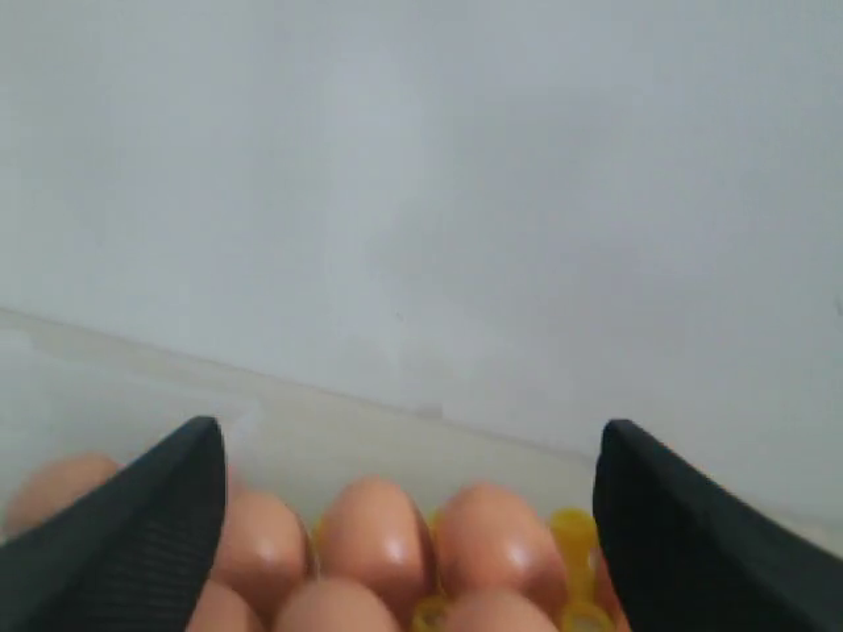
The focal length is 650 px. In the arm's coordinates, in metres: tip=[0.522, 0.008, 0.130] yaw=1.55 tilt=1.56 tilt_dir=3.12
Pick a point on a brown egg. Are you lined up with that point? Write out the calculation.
Brown egg: pixel (495, 543)
Spot straight below the gripper: below the picture
Error right in the picture ≈ 0.015 m
Error up in the picture ≈ 0.071 m
Picture right, in the arm's axes = (cos(yaw), sin(yaw)) = (cos(1.55), sin(1.55)) = (0.021, 1.000)
Picture up, in the arm's axes = (-sin(yaw), cos(yaw)) = (-1.000, 0.021)
Move = error right × picture right + error up × picture up = 0.015 × (0.021, 1.000) + 0.071 × (-1.000, 0.021) = (-0.071, 0.016) m
Goal = tip + move = (0.522, 0.008) + (-0.071, 0.016) = (0.451, 0.024) m
Length of the move = √((-0.071)² + 0.016²) = 0.073 m
Lined up (within 0.02 m)? 0.073 ≥ 0.02, so no
